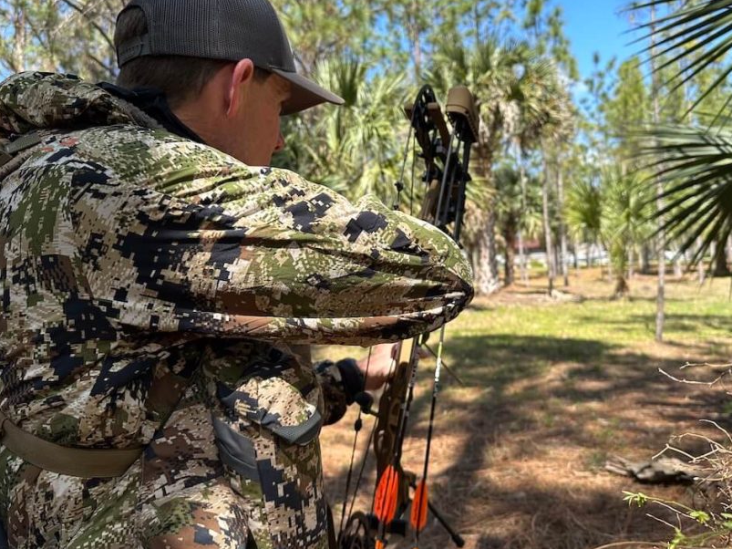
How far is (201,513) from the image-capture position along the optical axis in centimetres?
111

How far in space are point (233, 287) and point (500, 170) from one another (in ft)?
92.3

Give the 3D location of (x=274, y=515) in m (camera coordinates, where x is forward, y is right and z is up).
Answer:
(1.16, -0.15, -0.41)

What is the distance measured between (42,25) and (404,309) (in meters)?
9.94

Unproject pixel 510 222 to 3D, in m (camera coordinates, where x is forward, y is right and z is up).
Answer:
(27.62, 6.07, 2.17)

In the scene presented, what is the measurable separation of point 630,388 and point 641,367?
1.25m

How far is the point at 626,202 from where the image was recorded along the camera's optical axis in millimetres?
14429

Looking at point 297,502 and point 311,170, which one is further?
point 311,170

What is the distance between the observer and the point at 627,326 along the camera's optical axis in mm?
11719

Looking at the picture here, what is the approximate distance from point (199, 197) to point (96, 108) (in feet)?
0.96

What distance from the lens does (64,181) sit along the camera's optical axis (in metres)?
1.07

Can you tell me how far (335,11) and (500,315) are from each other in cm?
901

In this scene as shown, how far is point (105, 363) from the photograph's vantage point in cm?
109

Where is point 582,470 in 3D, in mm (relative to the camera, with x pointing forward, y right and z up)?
(4293, 1418, -1275)

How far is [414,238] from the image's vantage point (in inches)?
45.1

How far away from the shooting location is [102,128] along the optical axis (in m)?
1.15

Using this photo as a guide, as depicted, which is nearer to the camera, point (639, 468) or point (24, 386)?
point (24, 386)

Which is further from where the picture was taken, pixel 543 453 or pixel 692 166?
pixel 543 453

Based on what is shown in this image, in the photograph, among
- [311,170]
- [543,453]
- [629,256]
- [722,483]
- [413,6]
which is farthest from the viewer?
[413,6]

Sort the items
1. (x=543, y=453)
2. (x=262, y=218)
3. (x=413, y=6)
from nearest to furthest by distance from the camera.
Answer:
(x=262, y=218), (x=543, y=453), (x=413, y=6)

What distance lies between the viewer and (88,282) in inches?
42.3

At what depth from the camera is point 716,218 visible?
13.8ft

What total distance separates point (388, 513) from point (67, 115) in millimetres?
1584
